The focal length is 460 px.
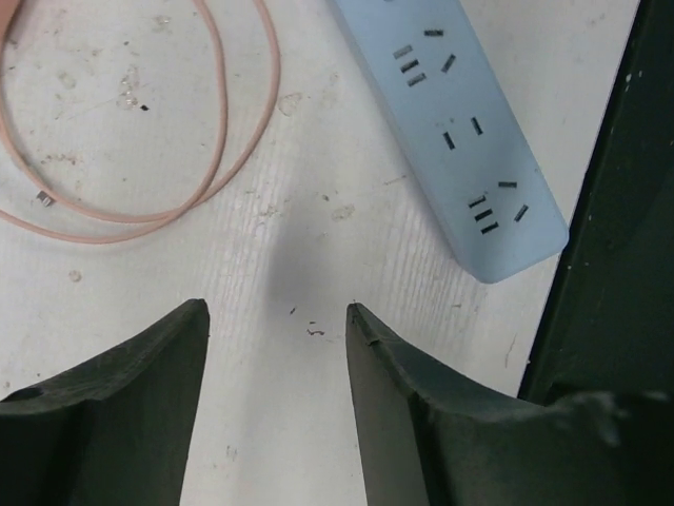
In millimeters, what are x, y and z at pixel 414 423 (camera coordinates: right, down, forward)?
(10, 22, 61)

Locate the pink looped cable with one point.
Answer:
(221, 105)

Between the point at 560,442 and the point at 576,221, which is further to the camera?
the point at 576,221

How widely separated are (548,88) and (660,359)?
145 millimetres

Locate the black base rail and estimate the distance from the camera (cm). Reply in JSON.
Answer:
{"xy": [648, 211], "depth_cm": 23.1}

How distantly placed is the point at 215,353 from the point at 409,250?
114 mm

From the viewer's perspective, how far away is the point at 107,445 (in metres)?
0.065

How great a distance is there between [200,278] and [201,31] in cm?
12.1

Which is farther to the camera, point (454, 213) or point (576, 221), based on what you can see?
point (576, 221)

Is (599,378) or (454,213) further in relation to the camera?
(599,378)

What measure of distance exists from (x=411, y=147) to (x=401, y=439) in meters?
0.149

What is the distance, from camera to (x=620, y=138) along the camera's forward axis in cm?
22.7

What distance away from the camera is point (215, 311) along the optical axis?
0.762 feet

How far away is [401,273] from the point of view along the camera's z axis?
23.2 cm

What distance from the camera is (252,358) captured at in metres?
0.236

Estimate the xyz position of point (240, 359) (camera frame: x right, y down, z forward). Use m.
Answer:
(-0.051, 0.056, 0.236)

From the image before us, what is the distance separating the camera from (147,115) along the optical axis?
0.219 meters

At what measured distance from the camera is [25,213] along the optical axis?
22.3 cm

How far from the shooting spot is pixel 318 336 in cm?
23.6
